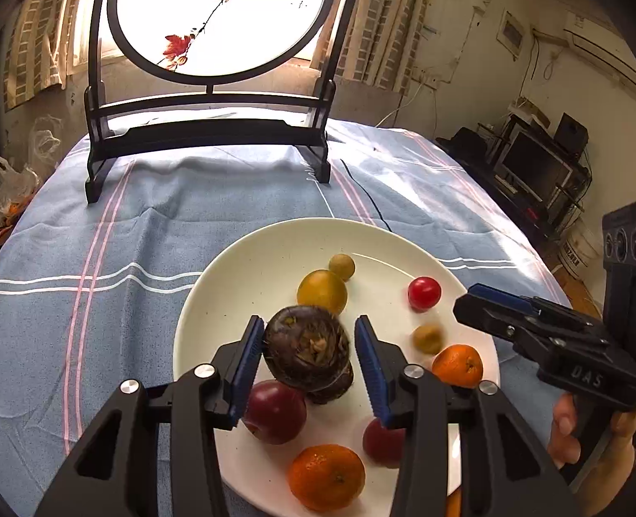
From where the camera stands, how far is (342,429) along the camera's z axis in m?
0.148

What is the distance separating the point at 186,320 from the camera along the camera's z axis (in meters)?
0.146

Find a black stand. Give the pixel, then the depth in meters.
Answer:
(211,126), 0.314 meters

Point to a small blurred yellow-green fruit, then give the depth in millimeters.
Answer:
(428, 339), 190 millimeters

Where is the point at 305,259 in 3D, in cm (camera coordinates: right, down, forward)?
(-1.1, 0.1, 23.4)

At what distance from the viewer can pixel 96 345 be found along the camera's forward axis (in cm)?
13.5

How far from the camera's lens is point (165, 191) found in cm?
26.2

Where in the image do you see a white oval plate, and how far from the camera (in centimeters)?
(235, 285), 19.1 centimeters

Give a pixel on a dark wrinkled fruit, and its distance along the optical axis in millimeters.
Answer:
(307, 344), 101 millimeters

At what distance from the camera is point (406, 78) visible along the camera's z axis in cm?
81.5

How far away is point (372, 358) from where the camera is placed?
90 mm

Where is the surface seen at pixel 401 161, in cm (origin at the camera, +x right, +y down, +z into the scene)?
(18.7, -21.4, 52.2)

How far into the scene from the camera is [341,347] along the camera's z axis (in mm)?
106

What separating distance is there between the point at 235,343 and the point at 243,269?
111mm

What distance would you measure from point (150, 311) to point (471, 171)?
1.325 meters

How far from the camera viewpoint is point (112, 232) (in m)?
0.209

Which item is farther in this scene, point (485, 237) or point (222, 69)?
point (485, 237)

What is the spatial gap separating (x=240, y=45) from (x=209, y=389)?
1.234 feet

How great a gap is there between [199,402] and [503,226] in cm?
57.0

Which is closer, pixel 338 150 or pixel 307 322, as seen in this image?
pixel 307 322

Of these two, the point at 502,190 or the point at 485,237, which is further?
the point at 502,190
